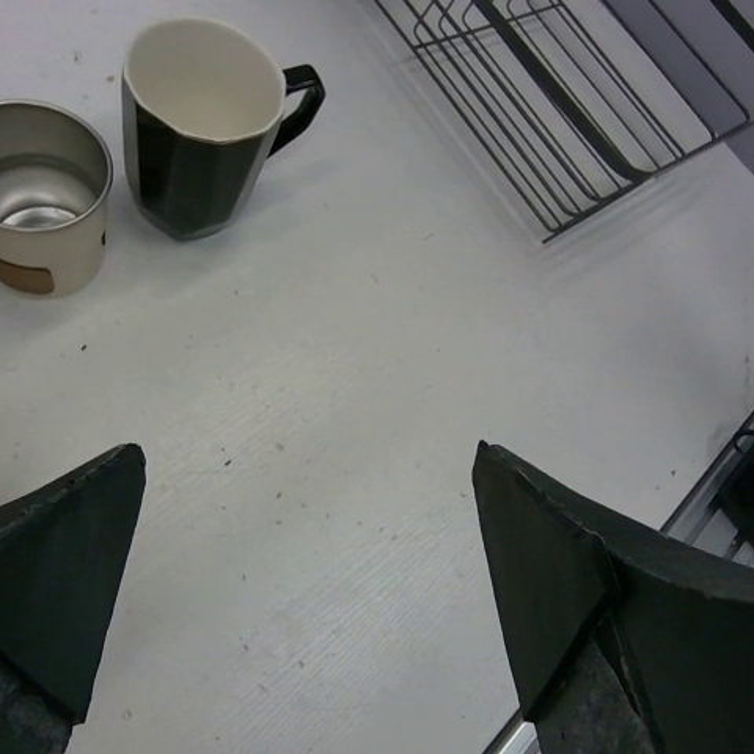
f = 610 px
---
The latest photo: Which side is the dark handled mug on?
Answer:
left
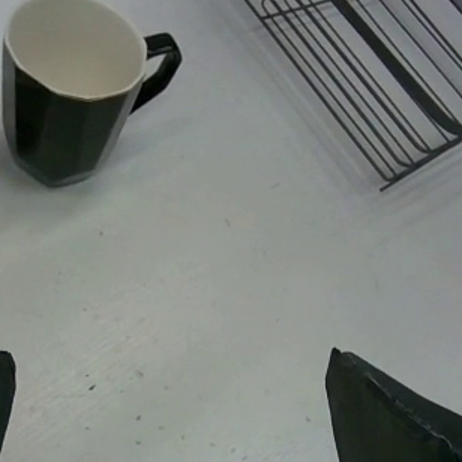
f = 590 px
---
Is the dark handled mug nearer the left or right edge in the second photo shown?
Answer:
left
